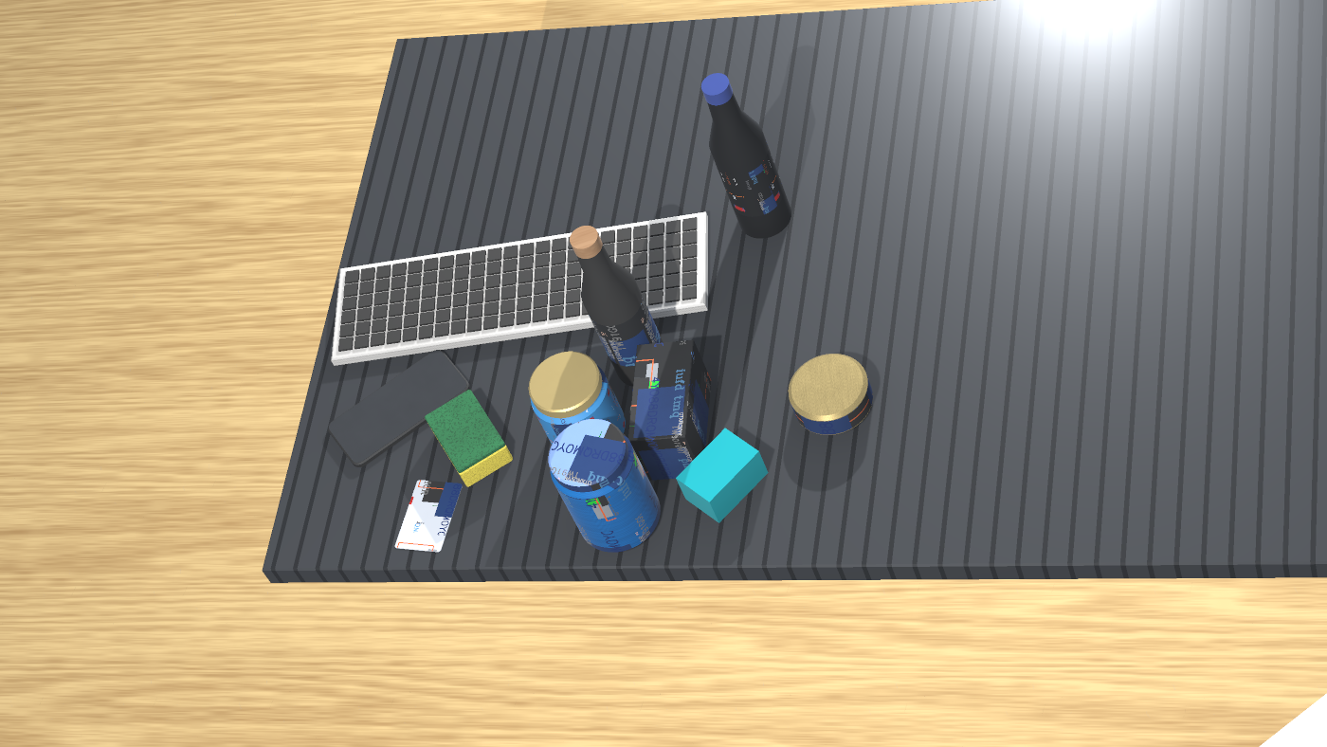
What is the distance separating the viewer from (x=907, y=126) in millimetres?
3183

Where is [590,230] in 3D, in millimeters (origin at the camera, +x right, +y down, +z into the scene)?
(-75, -146, 2911)

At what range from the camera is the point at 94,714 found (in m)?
3.98

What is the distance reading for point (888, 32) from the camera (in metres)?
3.27

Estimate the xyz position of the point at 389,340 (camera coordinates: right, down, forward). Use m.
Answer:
(-0.307, -0.037, 3.181)

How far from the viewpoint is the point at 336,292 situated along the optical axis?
10.711ft

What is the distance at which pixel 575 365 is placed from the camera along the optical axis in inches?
117.60

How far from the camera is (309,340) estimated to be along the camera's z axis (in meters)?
4.27

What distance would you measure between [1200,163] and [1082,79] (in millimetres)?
185

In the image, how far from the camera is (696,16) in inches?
174.70

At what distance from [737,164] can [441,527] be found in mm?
501

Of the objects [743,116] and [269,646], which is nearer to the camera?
[743,116]

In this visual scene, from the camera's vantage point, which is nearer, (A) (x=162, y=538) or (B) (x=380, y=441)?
(B) (x=380, y=441)

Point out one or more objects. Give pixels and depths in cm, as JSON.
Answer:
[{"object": "bottle", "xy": [612, 303], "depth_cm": 295.8}, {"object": "phone", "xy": [397, 408], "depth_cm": 313.4}]

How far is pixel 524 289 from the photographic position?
3.17 meters

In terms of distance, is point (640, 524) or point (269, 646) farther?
point (269, 646)

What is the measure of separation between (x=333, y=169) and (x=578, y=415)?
1588 mm

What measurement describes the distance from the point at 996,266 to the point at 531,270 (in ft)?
1.72
